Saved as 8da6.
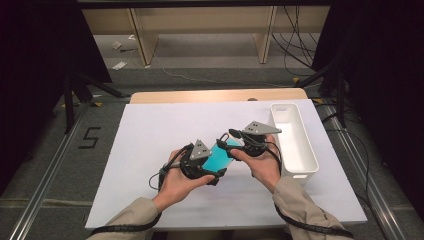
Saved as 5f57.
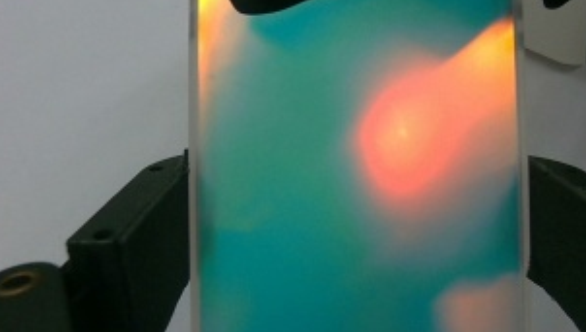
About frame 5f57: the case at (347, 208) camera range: 3.1 inches
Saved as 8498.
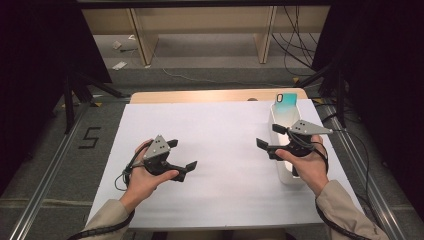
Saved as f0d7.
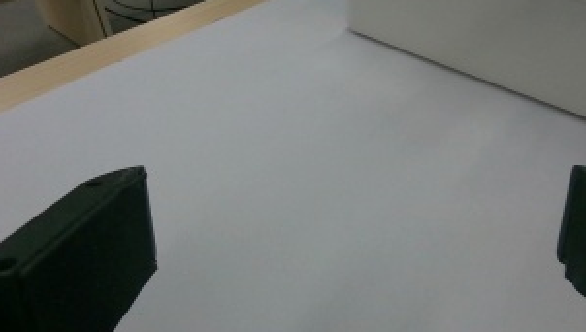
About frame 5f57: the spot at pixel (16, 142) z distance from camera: 9.6 inches
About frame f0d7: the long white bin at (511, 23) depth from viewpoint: 12.3 inches
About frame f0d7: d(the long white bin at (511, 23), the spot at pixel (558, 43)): 1.5 inches
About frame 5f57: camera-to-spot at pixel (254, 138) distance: 3.1 inches
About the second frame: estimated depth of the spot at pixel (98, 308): 2.7 inches
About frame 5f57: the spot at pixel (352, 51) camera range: 3.1 inches
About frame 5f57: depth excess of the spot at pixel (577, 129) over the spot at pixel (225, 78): 5.9 inches
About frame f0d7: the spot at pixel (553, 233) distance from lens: 9.7 inches
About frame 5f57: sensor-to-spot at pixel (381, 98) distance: 3.1 inches
